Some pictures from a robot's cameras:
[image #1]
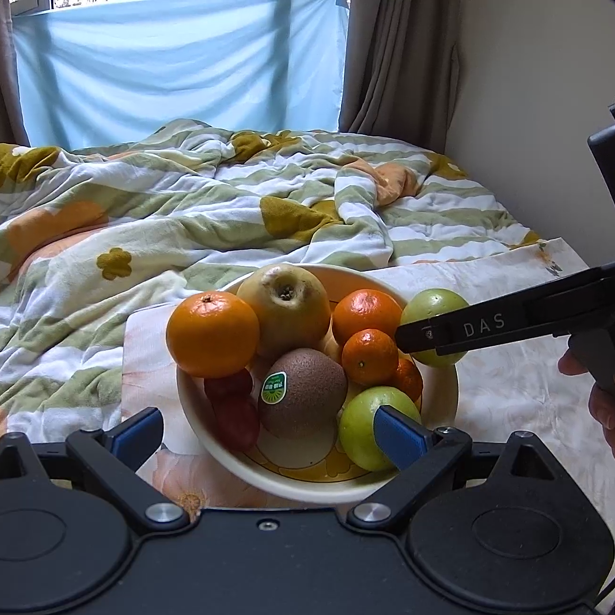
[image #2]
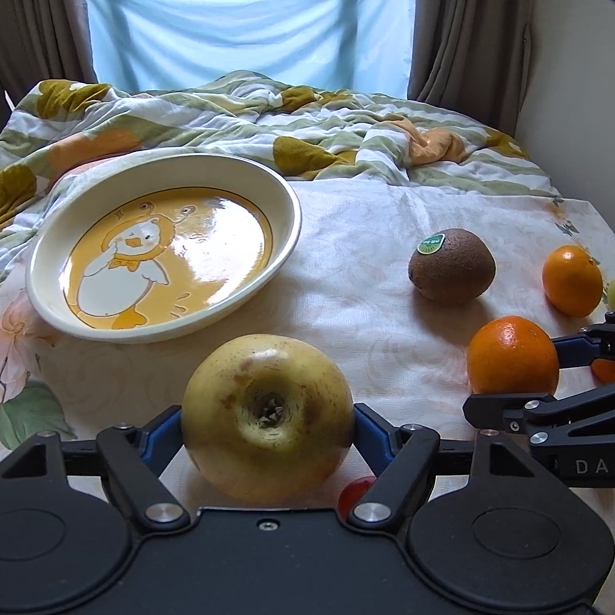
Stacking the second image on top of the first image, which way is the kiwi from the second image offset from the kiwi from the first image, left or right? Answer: right
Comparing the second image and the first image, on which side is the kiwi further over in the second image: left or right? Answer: right
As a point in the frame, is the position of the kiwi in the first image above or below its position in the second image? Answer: below
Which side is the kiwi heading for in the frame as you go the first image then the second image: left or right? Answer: right
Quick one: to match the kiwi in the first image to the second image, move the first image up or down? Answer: up
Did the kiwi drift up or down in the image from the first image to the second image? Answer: up
